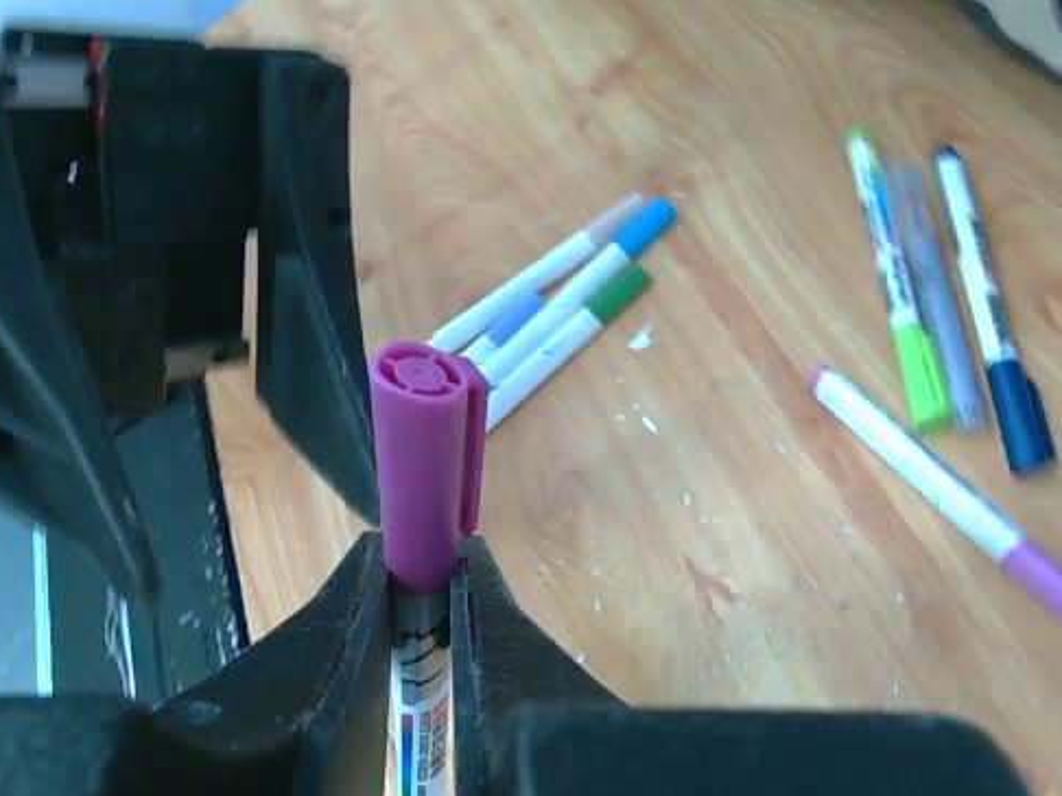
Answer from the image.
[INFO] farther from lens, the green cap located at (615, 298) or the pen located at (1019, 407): The green cap
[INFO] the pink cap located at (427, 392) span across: 1.4 centimeters
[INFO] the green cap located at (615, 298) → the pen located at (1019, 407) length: 16.3 centimeters
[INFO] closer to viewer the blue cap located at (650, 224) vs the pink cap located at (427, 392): The pink cap
